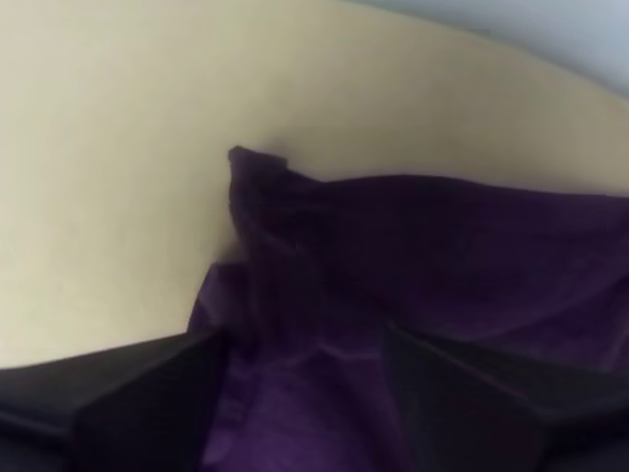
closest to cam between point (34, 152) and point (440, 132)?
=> It's point (34, 152).
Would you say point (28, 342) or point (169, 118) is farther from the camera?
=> It would be point (169, 118).
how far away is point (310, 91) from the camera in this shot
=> 17.8 centimetres, roughly.
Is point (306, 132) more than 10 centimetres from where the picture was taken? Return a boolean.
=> True
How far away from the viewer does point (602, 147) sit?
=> 24.7 centimetres or so.
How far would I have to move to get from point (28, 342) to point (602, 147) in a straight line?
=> That's roughly 34.9 centimetres.
